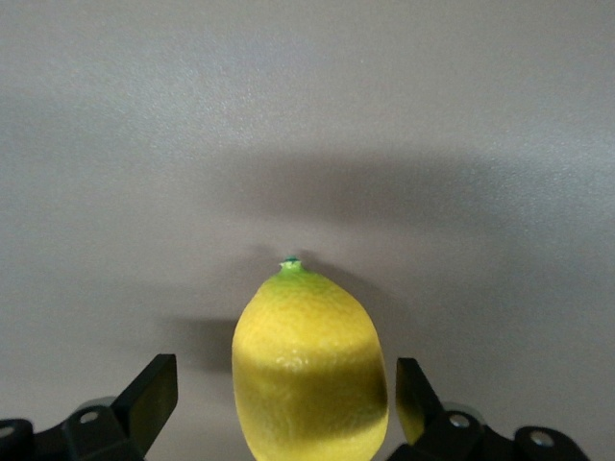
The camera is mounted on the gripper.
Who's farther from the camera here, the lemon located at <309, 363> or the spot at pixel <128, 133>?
the spot at pixel <128, 133>

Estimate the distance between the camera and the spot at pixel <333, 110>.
~163 millimeters

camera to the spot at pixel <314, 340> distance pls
~133 millimeters

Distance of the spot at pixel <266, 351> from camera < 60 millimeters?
no

